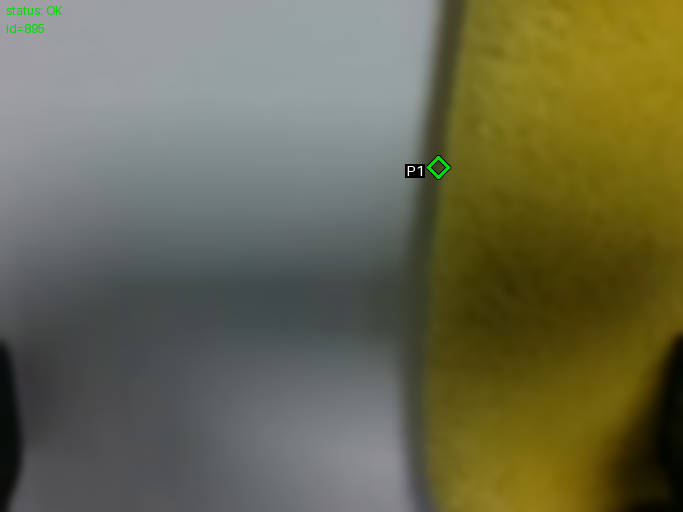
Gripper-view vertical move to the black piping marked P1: up
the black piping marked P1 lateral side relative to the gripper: right
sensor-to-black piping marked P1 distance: 113 millimetres
